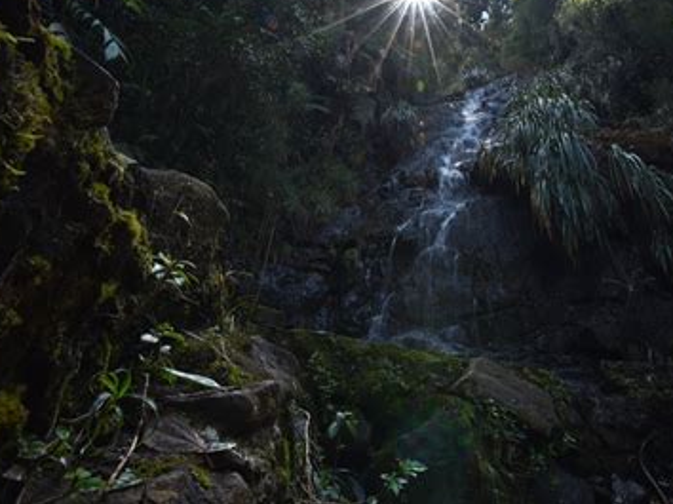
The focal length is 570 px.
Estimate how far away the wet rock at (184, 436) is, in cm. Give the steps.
Edges: (142, 438), (217, 440)
Physical size ≈ 26.7 cm
Size in pixels = sqrt((217 - 142)^2 + (440 - 438)^2) = 75 px
Depth = focal length * physical size / size in pixels = 570 * 26.7 / 75 = 202.9 cm
